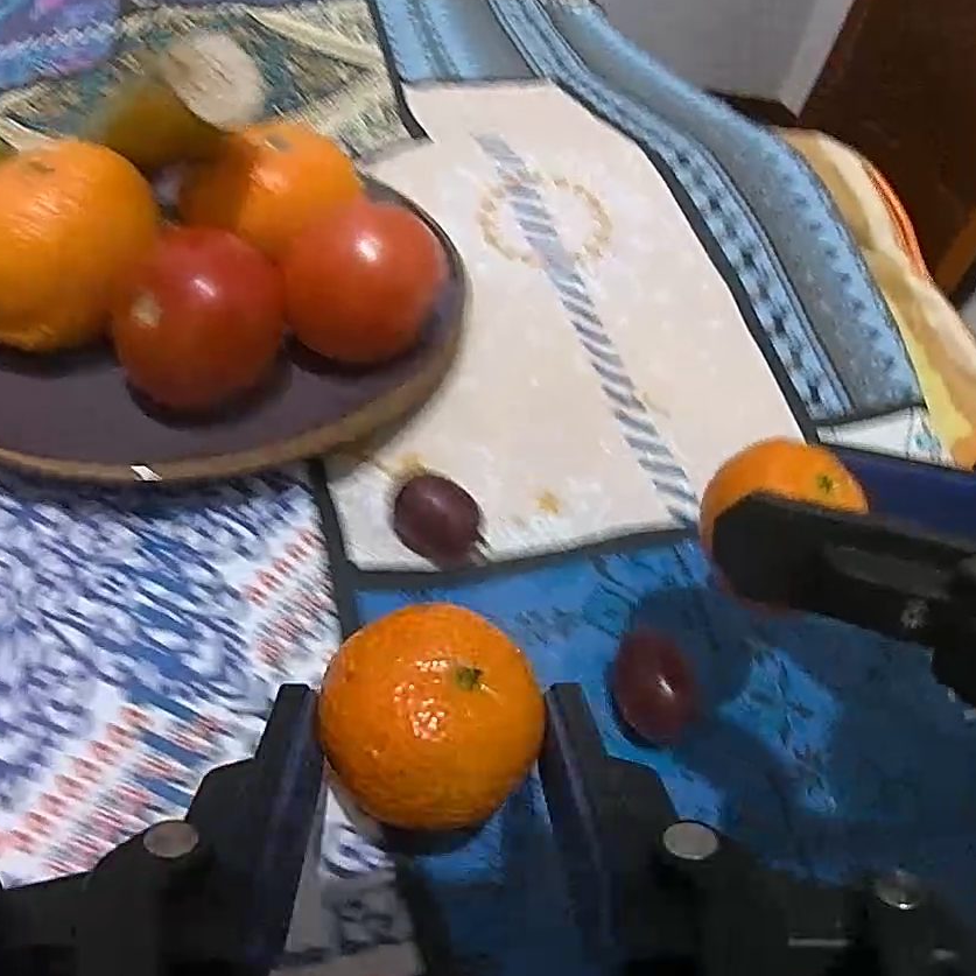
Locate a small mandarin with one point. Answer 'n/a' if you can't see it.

430,713

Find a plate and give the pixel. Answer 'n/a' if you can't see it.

83,408

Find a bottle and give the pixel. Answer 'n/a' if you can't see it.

n/a

